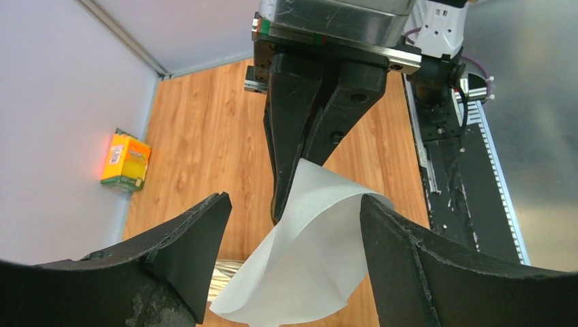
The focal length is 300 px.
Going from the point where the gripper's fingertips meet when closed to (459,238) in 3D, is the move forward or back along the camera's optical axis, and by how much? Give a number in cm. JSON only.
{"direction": "forward", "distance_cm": 34.4}

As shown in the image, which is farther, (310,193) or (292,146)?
(292,146)

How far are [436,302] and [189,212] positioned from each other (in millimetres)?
89

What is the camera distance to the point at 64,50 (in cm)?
68.0

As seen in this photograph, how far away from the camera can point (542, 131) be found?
51.7 centimetres

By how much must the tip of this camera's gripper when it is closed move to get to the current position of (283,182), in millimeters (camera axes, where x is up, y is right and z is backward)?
(7, -5, -36)

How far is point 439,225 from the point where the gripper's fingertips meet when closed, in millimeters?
452

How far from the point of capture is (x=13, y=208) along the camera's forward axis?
55.3cm

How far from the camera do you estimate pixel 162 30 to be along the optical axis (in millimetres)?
830

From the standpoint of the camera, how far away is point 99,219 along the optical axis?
71.0 cm

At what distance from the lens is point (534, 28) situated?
1.961ft

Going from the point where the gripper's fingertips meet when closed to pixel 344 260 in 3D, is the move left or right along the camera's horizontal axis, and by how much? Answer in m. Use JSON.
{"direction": "right", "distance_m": 0.028}

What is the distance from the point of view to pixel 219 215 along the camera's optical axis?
0.139m

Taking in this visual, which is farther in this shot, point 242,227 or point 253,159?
point 253,159

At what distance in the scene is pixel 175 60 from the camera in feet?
3.054

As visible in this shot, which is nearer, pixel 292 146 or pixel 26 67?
pixel 292 146

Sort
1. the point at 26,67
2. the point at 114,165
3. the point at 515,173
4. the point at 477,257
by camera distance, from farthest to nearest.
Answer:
the point at 114,165, the point at 26,67, the point at 515,173, the point at 477,257

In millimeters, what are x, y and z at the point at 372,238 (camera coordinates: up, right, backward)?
(-31, 34, -126)

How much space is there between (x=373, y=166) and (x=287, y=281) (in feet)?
1.562

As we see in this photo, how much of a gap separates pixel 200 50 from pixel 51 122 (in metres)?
0.439

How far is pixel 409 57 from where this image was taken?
5.38 inches

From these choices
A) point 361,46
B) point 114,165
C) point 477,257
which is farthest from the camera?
point 114,165

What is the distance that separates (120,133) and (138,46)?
0.935ft

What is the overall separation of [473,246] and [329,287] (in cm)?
42.7

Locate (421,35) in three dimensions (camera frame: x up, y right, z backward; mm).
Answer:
(207, 201, -463)

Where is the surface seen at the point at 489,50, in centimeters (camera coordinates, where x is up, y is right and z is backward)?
(24.4, 40.9, -61.0)

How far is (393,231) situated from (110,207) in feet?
2.687
